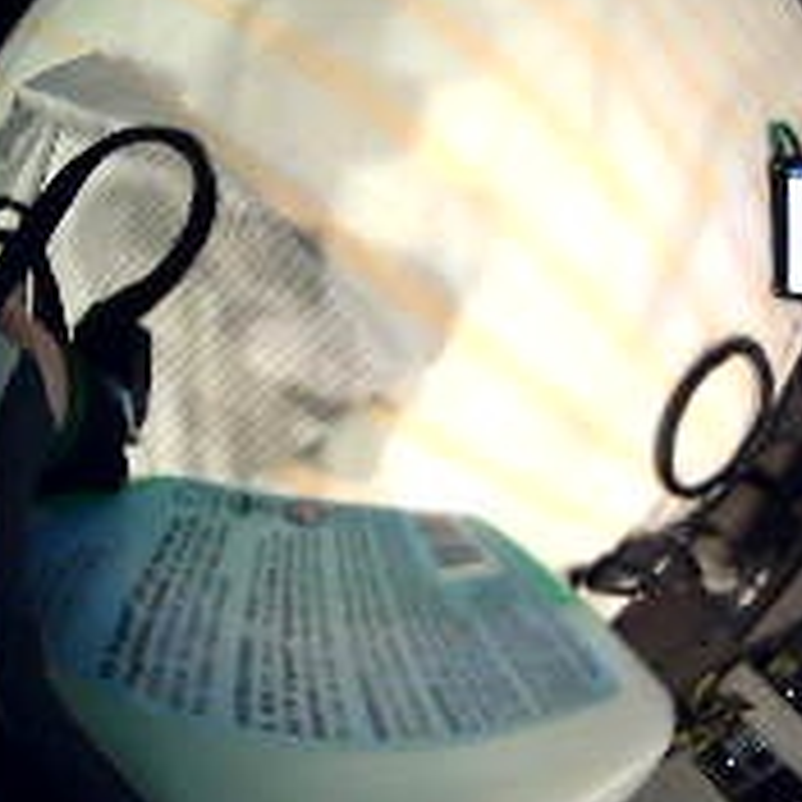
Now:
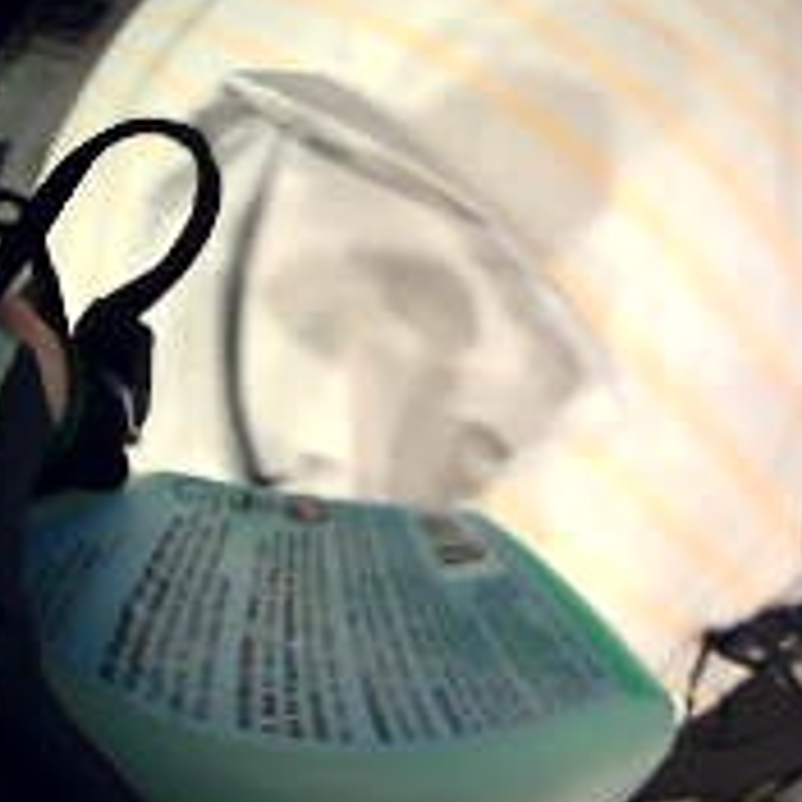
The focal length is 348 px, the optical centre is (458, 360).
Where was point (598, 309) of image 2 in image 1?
[389, 250]
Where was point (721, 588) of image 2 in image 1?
[574, 525]
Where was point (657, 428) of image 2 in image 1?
[471, 369]
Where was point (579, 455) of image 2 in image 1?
[392, 405]
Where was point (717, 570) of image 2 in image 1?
[568, 501]
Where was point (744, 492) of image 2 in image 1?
[580, 424]
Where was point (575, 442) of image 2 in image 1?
[385, 392]
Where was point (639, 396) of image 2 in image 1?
[446, 338]
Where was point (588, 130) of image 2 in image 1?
[379, 59]
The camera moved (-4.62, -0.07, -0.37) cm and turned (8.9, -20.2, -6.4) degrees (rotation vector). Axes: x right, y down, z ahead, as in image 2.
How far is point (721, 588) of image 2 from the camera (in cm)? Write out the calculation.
In image 1: (574, 525)
Lens distortion: too large to triangulate
Estimated depth ≈ 19.6 cm
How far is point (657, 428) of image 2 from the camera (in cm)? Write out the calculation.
In image 1: (471, 369)
Lens distortion: too large to triangulate
Estimated depth ≈ 19.2 cm
